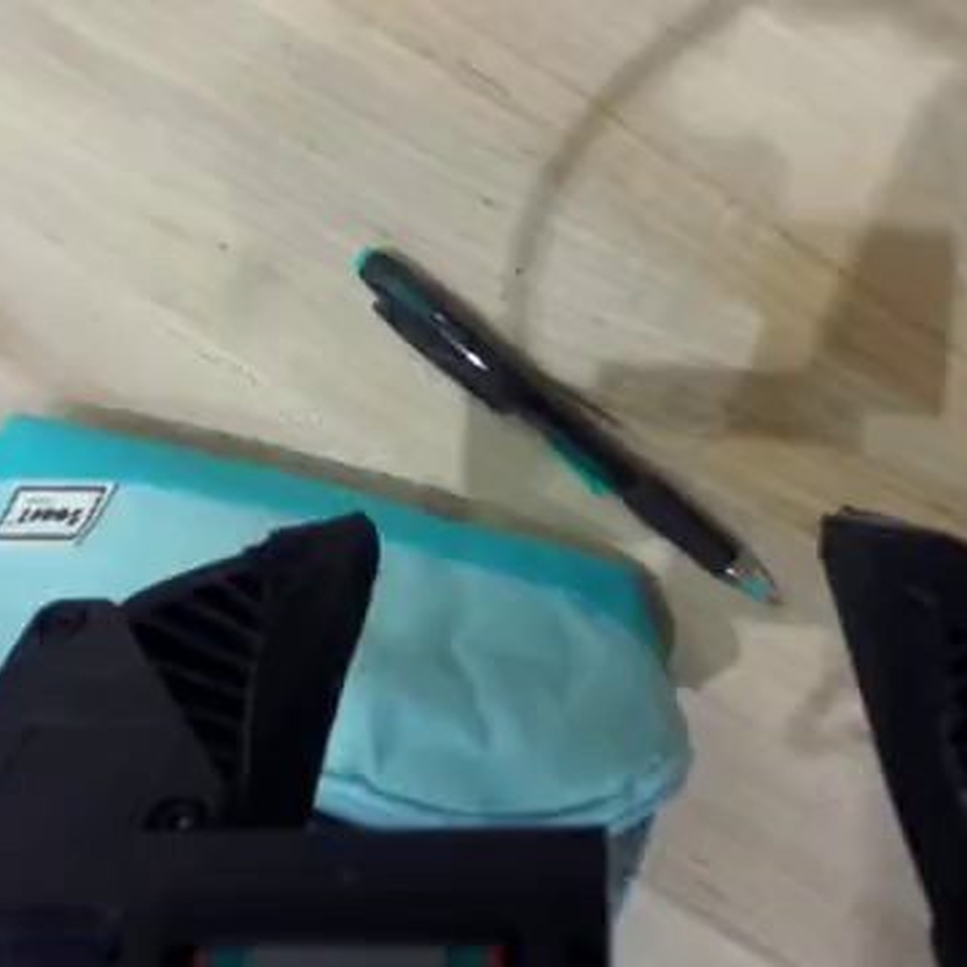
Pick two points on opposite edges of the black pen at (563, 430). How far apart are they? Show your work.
True size ≈ 14.7 cm
Edges: (358, 261), (775, 604)
Apparent size = √((775 − 358)² + (604 − 261)²) = 540 px
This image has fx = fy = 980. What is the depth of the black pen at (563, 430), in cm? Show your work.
Distance from the camera = focal length × true size ÷ apparent size = 980 × 14.7 ÷ 540 = 26.7 cm
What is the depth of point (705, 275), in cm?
24.8
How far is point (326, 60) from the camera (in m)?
0.254
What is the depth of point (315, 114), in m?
0.259
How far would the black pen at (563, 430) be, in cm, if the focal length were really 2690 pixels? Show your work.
Distance from the camera = focal length × true size ÷ apparent size = 2690 × 14.7 ÷ 540 = 73.2 cm
